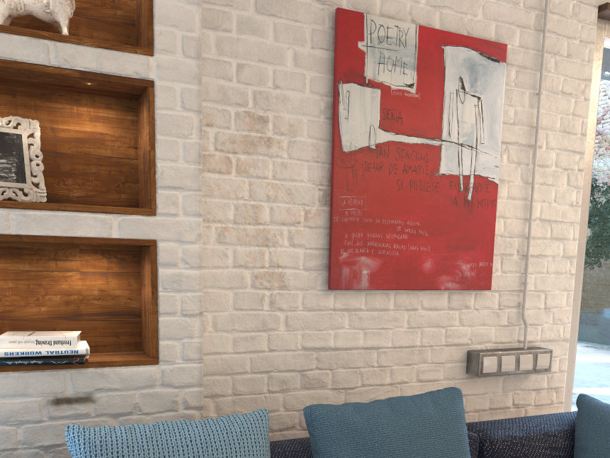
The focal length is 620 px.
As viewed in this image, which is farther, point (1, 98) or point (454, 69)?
point (454, 69)

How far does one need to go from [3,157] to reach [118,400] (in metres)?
0.74

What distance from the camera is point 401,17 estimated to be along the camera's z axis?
244cm

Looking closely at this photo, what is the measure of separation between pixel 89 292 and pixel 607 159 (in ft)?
7.89

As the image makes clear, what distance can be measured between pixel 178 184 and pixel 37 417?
784 millimetres

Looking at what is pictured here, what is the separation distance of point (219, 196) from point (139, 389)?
69 cm

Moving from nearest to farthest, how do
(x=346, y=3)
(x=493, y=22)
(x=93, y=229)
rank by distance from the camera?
(x=93, y=229) < (x=346, y=3) < (x=493, y=22)

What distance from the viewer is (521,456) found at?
2.04m

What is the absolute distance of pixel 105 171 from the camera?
197cm

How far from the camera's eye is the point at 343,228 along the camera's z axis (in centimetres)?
227

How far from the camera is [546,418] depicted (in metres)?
2.24

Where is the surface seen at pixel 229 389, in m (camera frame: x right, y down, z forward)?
(-0.27, 0.55, 2.10)

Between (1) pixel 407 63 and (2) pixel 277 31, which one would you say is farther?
(1) pixel 407 63

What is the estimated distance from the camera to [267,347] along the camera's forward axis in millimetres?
2162

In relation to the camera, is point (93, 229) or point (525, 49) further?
point (525, 49)

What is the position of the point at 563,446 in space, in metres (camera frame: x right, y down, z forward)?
(0.94, 0.78, 2.13)

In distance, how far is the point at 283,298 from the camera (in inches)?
86.4

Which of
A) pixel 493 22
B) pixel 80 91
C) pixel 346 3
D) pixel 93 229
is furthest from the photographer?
pixel 493 22

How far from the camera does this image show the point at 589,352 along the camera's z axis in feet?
9.70

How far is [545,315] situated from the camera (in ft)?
8.89

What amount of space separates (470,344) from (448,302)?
220 mm

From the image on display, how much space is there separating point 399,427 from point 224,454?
1.74 feet

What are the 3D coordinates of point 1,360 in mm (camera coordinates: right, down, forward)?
(-825, 353, 1650)
